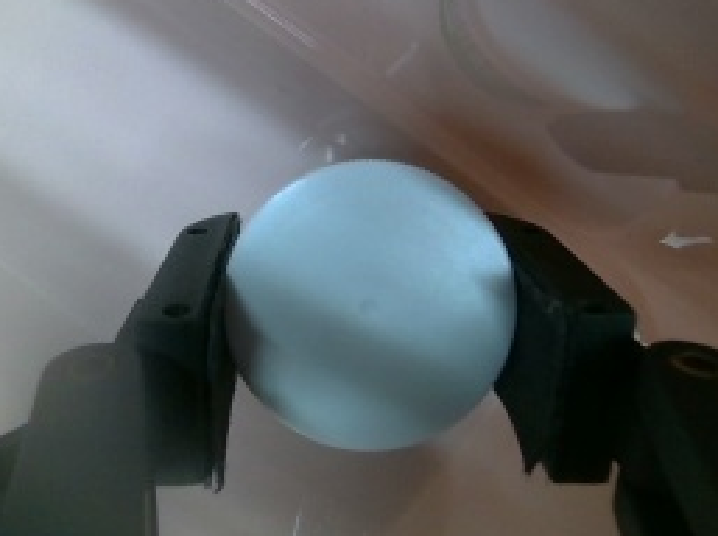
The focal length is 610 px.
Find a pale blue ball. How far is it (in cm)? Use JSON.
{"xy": [372, 297], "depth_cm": 8.4}
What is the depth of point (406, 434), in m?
0.085
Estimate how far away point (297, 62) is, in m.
0.146
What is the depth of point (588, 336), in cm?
7.3
